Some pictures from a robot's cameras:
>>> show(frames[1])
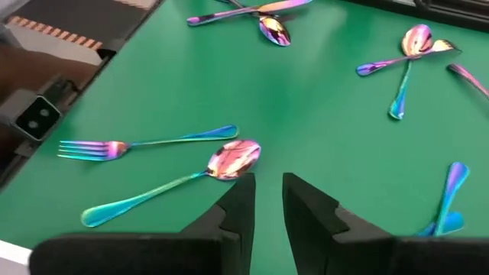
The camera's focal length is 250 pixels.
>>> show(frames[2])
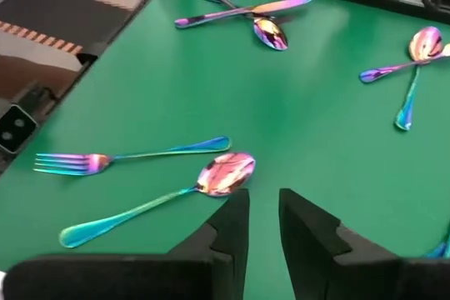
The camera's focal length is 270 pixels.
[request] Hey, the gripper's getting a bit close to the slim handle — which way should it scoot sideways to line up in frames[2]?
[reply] left
